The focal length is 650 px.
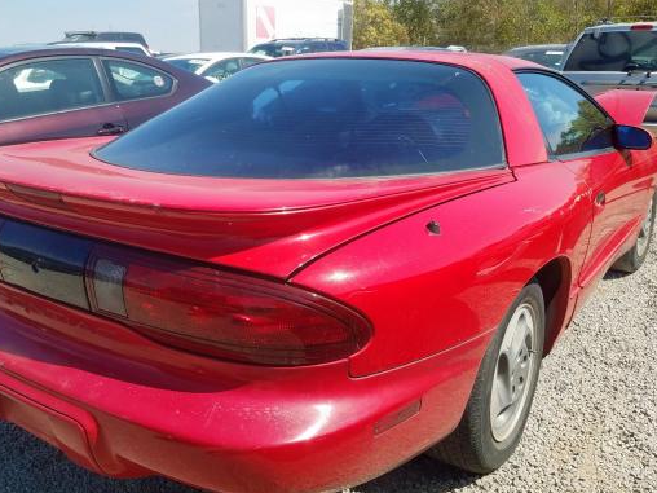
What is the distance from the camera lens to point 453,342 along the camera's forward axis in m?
1.80

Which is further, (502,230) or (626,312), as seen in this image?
(626,312)

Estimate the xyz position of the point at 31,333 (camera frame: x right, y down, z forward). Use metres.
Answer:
(-0.88, 0.26, 1.88)

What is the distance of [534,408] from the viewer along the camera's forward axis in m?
2.80

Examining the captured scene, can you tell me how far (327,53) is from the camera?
304 cm

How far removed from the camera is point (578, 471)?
2.37 metres

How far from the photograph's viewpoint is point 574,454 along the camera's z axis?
8.10 feet

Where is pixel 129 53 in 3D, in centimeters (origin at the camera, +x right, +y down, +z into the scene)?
(-165, -160, 540)

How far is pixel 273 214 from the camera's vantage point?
1.51 m

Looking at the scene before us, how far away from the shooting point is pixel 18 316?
1.93m

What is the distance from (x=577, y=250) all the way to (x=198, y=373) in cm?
169

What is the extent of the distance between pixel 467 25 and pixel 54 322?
4047 cm

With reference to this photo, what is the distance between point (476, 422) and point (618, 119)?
10.5ft

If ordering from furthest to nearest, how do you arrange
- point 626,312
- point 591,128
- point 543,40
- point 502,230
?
point 543,40, point 626,312, point 591,128, point 502,230

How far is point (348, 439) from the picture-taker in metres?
1.55

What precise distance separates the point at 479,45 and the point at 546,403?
36.7 metres

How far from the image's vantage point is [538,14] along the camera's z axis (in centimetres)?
3459

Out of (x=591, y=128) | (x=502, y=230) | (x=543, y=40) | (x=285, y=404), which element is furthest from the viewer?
(x=543, y=40)

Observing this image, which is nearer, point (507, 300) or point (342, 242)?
point (342, 242)

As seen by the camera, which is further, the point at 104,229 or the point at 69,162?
the point at 69,162

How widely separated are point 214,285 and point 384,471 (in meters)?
0.69

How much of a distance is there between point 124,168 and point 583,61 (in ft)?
22.1

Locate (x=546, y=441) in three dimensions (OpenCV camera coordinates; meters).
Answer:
(0.84, 0.76, 2.56)
